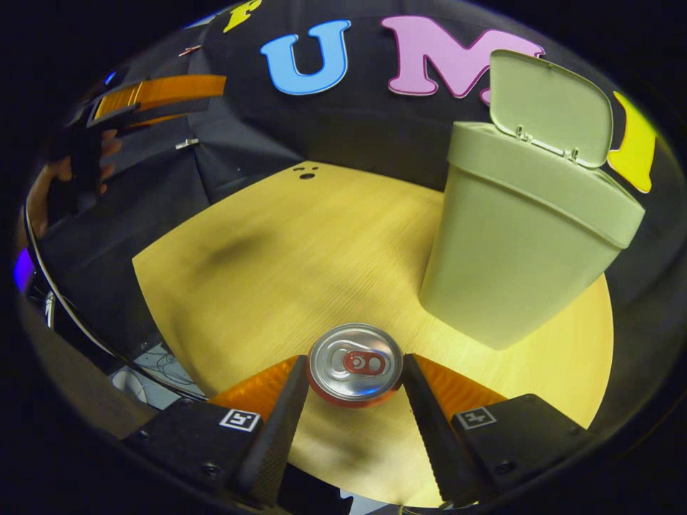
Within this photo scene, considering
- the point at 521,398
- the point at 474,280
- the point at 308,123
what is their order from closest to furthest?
the point at 521,398
the point at 474,280
the point at 308,123

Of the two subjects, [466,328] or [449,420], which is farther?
[466,328]

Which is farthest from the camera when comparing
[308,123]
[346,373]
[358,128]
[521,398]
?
[308,123]

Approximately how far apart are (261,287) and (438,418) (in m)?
0.354

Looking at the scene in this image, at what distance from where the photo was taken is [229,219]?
21.36 inches

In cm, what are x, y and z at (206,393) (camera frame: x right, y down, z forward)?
(-19.4, 20.9, 22.0)

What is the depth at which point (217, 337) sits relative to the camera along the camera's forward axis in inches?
11.53

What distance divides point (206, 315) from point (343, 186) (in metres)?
0.529

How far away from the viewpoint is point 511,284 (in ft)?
0.643

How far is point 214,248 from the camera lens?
455mm

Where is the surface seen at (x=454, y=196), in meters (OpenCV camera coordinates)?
(0.106, -0.068, 0.197)

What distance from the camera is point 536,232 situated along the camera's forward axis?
0.479ft

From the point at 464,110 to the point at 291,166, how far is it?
2.277 ft

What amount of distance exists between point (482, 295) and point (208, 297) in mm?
427

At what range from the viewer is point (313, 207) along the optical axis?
558 millimetres

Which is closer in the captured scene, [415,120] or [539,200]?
[539,200]

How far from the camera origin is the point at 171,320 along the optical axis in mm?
312

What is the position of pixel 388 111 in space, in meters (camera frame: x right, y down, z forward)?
(0.108, -0.417, 0.459)

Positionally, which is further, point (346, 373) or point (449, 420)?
point (346, 373)

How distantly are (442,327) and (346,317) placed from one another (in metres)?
0.144

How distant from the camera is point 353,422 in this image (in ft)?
0.657

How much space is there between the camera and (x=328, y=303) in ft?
1.122

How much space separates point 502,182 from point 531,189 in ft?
0.087
